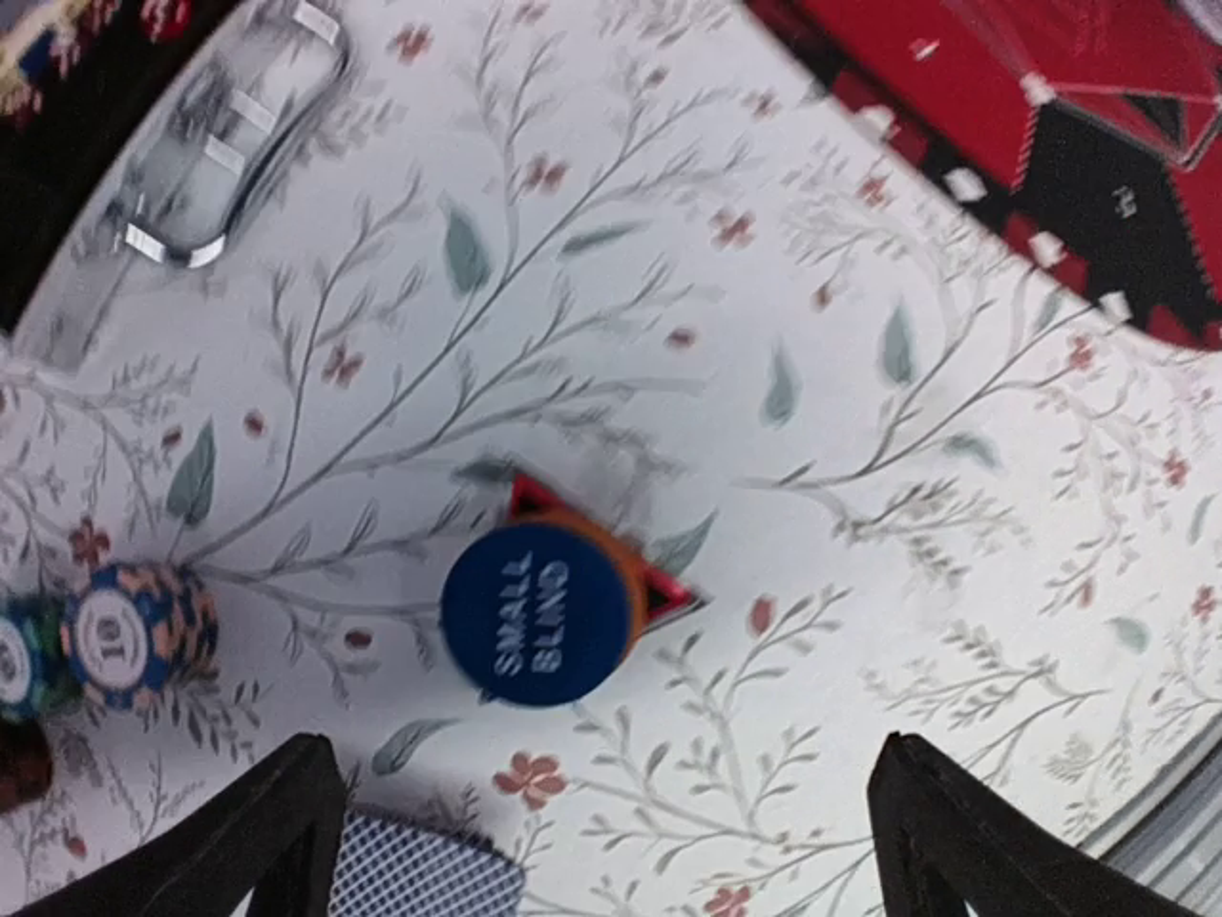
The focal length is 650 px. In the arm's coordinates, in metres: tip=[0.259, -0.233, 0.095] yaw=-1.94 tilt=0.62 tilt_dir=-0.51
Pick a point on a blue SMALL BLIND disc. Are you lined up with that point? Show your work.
Blue SMALL BLIND disc: pixel (537, 618)
Where the gripper would land, going straight down: (582, 696)
Offset right in the picture ≈ -0.011 m
Offset up in the picture ≈ 0.020 m
Picture right, in the arm's axes = (cos(yaw), sin(yaw)) = (cos(-1.94), sin(-1.94)) = (-0.361, -0.933)
Picture up, in the arm's axes = (-sin(yaw), cos(yaw)) = (0.933, -0.361)
Move = offset right × picture right + offset up × picture up = -0.011 × (-0.361, -0.933) + 0.020 × (0.933, -0.361) = (0.023, 0.003) m
Goal = tip + move = (0.259, -0.233) + (0.023, 0.003) = (0.282, -0.230) m
Length of the move = √(0.023² + 0.003²) = 0.023 m
Lined up (within 0.02 m)? 0.023 ≥ 0.02, so no
